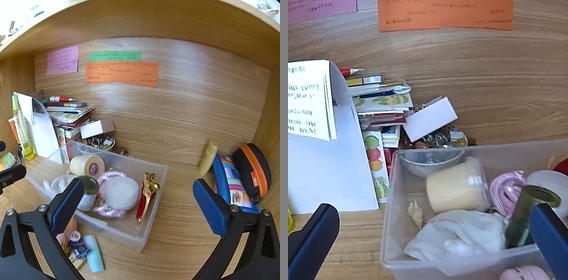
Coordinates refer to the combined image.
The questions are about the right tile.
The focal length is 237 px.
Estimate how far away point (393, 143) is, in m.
0.29
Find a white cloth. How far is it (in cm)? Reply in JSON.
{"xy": [458, 233], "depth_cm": 20.3}
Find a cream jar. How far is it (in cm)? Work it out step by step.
Position in the image: (456, 189)
Edge pixels: (425, 189), (486, 182)
Size in the image = √((486 - 425)² + (189 - 182)²) = 61 px
Actual size ≈ 7.1 cm
Depth = focal length · actual size / size in the image = 237 · 7.1 / 61 = 27.6 cm
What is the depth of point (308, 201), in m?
0.29
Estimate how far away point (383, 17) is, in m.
0.31
